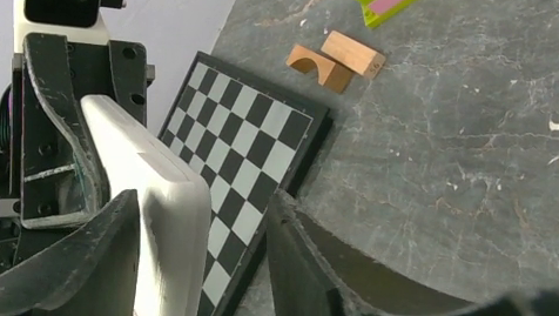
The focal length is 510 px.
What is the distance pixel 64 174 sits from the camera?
226 millimetres

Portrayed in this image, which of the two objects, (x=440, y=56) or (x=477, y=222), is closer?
(x=477, y=222)

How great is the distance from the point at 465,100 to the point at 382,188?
0.09 metres

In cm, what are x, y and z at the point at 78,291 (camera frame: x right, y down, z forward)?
(-3.1, 2.1, 7.5)

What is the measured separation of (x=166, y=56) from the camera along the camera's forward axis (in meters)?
0.79

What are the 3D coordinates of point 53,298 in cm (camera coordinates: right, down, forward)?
(-3.3, 2.0, 7.0)

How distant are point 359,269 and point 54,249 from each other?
0.06 meters

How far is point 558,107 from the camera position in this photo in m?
0.35

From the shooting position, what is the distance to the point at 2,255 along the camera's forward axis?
34.6 centimetres

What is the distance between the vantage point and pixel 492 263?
1.158ft

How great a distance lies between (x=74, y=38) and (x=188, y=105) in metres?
0.42

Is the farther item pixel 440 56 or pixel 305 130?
pixel 305 130

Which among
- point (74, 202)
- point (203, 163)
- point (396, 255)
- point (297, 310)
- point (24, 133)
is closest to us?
point (297, 310)

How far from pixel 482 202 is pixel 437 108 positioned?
0.09 m

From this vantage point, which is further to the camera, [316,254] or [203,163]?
[203,163]

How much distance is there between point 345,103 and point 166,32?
1.297 ft

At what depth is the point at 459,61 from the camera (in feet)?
1.37

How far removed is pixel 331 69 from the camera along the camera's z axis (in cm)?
49.0

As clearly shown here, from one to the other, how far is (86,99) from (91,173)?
2.24 inches

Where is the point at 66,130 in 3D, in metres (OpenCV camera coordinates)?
(-0.092, -0.012, 0.209)

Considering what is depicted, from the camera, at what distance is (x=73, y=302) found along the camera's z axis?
2.79 inches

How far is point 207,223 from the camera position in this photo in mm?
145

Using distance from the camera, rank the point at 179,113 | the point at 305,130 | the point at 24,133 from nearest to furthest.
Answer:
the point at 24,133 → the point at 305,130 → the point at 179,113
